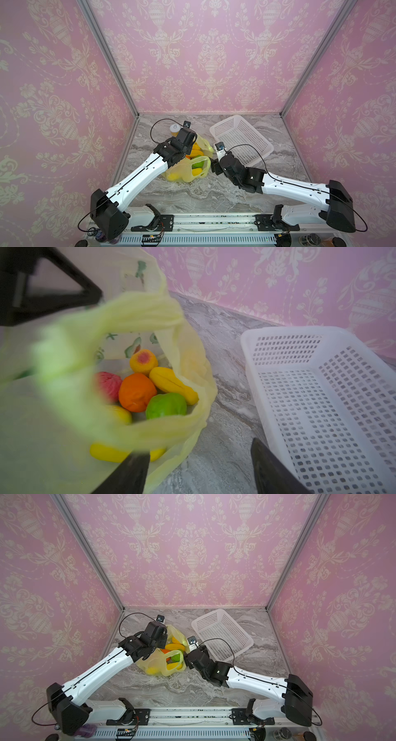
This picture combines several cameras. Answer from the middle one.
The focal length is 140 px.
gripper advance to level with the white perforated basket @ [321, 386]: 22.9 cm.
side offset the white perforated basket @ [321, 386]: 31.4 cm right.
